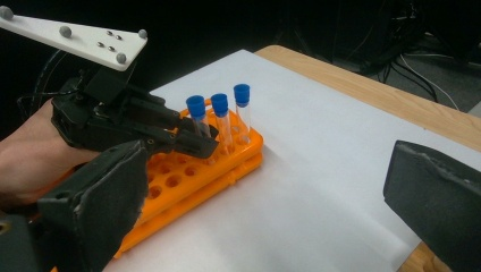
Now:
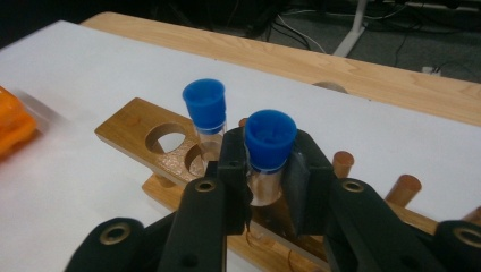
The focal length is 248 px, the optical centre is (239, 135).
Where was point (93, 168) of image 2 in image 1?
[322, 219]
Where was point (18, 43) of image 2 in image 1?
[211, 65]
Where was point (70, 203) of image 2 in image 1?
[309, 252]
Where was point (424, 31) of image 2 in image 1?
out of view
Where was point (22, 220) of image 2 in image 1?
[266, 253]
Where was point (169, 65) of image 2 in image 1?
[370, 122]
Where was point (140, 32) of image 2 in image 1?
[315, 73]
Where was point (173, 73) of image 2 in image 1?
[377, 132]
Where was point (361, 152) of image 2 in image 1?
out of view
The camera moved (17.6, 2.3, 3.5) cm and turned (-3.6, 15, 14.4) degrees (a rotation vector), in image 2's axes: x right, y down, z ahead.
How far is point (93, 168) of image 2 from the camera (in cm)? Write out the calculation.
In image 1: (322, 219)
Lens distortion: small
Without the rotation = (322, 219) rotated by (3.6, -15, -14.4) degrees = (269, 184)
Disparity in x = 269 - 93 = 176 px
Pixels from centre = 269 - 239 = 30 px
Depth = (focal length × move right - pixels from centre × move ahead) / disparity = (248 × 17.6 - 30 × 3.5) / 176 = (4364.8 - 105) / 176 = 4259.8 / 176 = 24.2 cm
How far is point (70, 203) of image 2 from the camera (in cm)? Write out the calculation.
In image 1: (309, 252)
Lens distortion: small
Without the rotation = (309, 252) rotated by (3.6, -15, -14.4) degrees = (265, 217)
Disparity in x = 265 - 70 = 195 px
Pixels from centre = 265 - 239 = 26 px
Depth = (focal length × move right - pixels from centre × move ahead) / disparity = (248 × 17.6 - 26 × 3.5) / 195 = (4364.8 - 91) / 195 = 4273.8 / 195 = 21.9 cm
